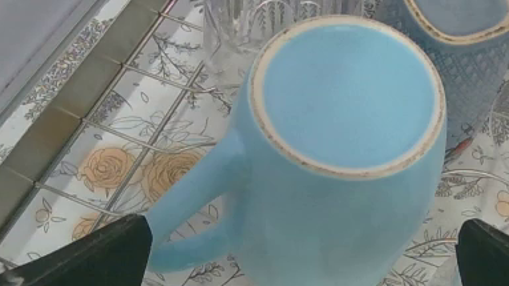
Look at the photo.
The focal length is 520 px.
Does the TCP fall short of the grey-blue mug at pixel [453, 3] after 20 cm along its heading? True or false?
false
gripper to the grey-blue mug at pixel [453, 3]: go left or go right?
right
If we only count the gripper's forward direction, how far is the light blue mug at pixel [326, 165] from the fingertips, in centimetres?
roughly 0.7 cm
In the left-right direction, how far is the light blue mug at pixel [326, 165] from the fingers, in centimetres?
right by 0.8 cm
